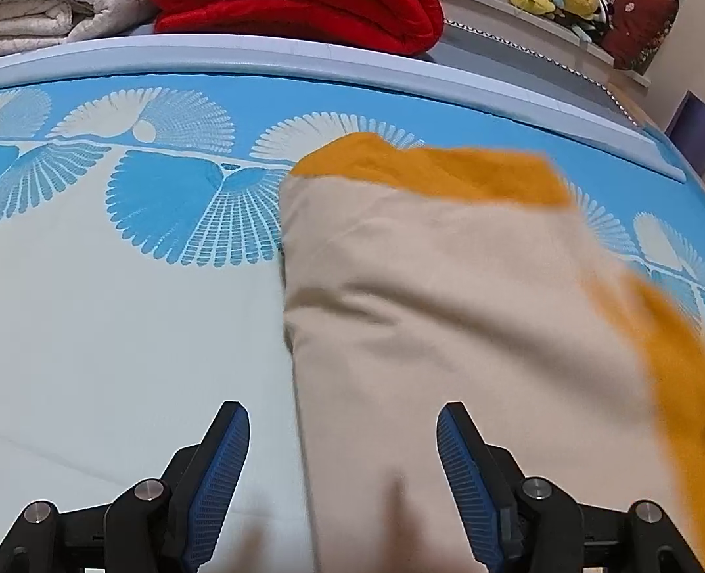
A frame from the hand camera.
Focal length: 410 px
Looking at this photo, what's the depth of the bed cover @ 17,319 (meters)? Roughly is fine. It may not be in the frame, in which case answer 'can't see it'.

0.25 meters.

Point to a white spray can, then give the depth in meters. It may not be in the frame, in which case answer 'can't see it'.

can't see it

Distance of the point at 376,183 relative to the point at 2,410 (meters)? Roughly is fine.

0.32 meters.

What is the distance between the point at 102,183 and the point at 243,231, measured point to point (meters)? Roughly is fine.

0.17 meters.

